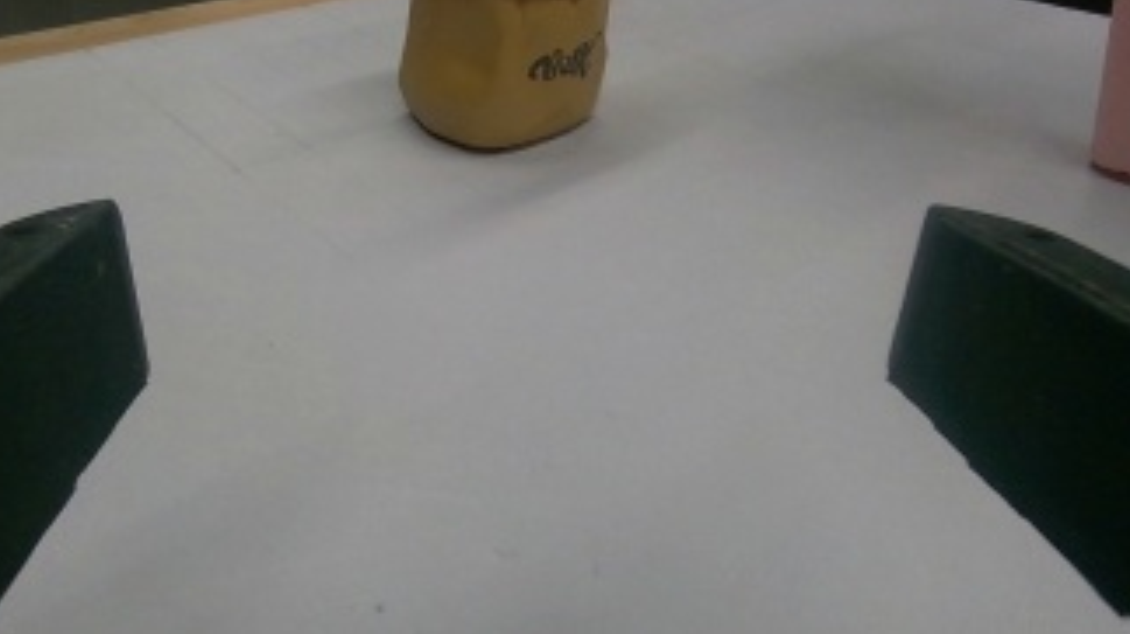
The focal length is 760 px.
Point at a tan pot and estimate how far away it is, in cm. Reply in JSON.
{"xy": [509, 15], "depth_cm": 26.9}
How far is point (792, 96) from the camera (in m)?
0.36
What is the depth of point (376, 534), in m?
0.16
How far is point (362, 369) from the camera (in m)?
0.20
